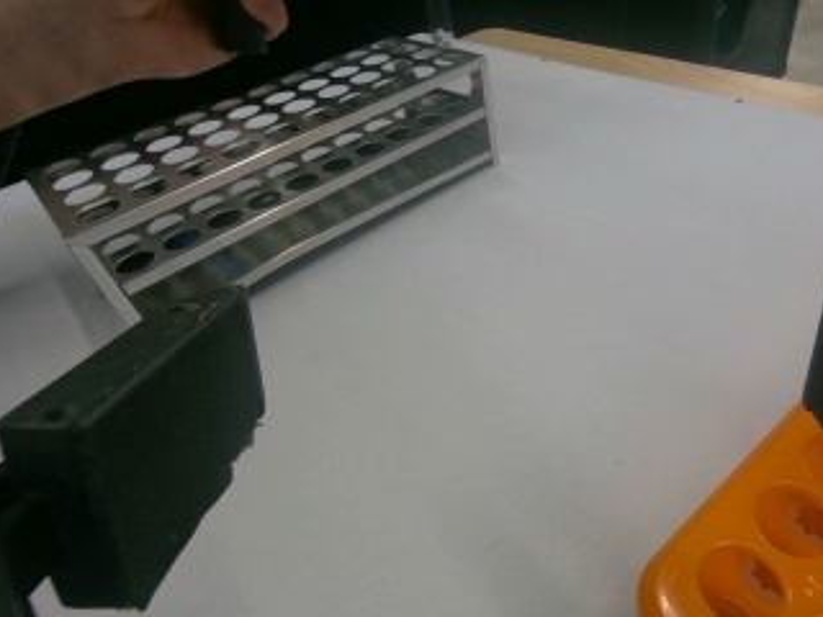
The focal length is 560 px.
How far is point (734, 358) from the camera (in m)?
0.234
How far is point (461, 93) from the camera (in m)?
0.360
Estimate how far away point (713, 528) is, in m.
0.134
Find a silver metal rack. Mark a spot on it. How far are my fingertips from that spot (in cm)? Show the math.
Where the fingertips would meet: at (537, 340), depth ≈ 11.2 cm
Silver metal rack: at (351, 111), depth ≈ 30.0 cm
Forward = object depth − fingertip depth = 30.0 − 11.2 = 18.8 cm
Right of the fingertips ≈ -8.5 cm
Down from the fingertips ≈ -11.2 cm
Straight-line distance = √(forward² + right² + down²) = √(18.8² + (-8.5)² + (-11.2)²) = 23.5 cm
